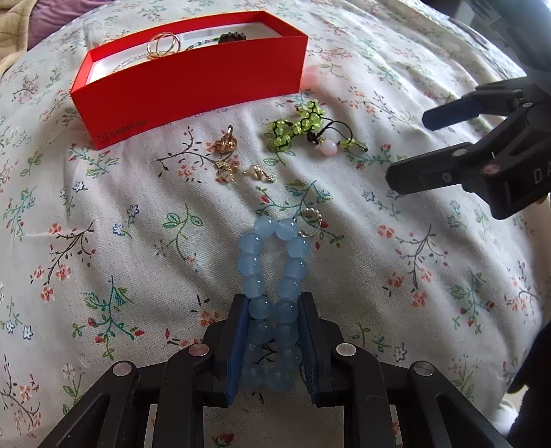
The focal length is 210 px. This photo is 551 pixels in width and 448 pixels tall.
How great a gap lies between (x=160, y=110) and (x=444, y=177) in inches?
7.44

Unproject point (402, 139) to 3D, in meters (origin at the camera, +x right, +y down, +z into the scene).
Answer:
(0.104, -0.076, 0.180)

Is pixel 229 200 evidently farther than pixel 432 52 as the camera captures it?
No

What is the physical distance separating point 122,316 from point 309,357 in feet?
0.31

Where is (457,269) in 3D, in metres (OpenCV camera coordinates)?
(0.118, 0.025, 0.131)

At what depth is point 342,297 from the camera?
121mm

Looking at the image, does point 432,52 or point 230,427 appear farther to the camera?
point 432,52

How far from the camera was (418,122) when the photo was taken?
197 millimetres

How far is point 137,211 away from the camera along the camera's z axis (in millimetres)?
136

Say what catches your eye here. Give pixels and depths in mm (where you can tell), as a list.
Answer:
- floral bed sheet (103, 224): 127 mm
- small silver bead ring (312, 217)
- translucent pale-blue round-bead bracelet (272, 276)
- pink ball (328, 148): 169 mm
- open red cardboard box (193, 90): 158 mm

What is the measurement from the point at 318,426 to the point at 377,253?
0.10m

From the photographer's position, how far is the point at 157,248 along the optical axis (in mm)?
127

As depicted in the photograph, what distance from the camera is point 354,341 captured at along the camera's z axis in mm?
111

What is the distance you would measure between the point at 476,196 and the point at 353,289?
14.4 cm

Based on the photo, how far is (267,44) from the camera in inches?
5.83

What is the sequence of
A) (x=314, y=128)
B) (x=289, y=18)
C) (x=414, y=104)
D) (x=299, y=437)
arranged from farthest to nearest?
(x=289, y=18), (x=414, y=104), (x=314, y=128), (x=299, y=437)

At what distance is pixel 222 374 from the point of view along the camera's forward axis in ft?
0.23

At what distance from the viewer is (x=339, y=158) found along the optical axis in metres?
0.17
